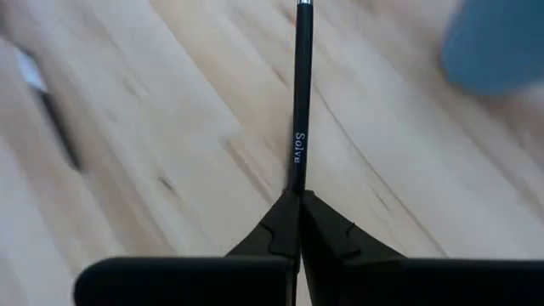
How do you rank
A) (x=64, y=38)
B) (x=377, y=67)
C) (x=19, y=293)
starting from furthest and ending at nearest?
(x=64, y=38), (x=19, y=293), (x=377, y=67)

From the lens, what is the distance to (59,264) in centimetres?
21.3

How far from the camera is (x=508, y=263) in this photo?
3.5 cm

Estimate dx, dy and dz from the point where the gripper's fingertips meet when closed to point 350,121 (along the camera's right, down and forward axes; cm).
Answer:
(4.4, -4.1, 8.1)

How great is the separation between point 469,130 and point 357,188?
81 mm

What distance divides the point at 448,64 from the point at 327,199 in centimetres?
11.8

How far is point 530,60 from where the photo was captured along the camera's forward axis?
0.417ft

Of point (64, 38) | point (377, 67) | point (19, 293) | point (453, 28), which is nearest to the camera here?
point (453, 28)

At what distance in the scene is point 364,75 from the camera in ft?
0.633

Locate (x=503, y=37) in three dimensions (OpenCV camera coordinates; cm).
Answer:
(10.5, -5.3, 12.4)

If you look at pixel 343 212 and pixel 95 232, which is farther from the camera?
pixel 95 232

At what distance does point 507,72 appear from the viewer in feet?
0.472

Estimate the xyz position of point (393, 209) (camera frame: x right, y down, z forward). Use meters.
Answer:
(0.079, 0.036, 0.178)

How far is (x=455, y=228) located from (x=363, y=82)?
111mm

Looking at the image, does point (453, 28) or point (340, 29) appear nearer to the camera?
point (453, 28)

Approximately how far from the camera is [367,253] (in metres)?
0.060

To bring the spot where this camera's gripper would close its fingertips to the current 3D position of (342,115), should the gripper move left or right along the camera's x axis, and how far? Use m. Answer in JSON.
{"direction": "right", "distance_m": 0.038}

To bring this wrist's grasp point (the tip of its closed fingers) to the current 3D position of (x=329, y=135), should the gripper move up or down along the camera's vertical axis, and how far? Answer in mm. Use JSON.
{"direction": "up", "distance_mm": 31}

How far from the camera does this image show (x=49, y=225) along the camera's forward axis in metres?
0.219

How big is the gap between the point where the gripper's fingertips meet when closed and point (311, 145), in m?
0.088

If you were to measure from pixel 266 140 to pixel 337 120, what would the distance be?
5.2 centimetres

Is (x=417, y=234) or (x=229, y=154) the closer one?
(x=417, y=234)

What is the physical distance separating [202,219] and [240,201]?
3.1 centimetres

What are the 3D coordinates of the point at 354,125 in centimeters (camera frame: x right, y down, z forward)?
(5.6, -2.0, 19.0)

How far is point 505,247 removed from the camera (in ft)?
0.540

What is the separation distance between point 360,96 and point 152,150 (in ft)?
0.525

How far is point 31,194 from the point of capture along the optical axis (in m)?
0.226
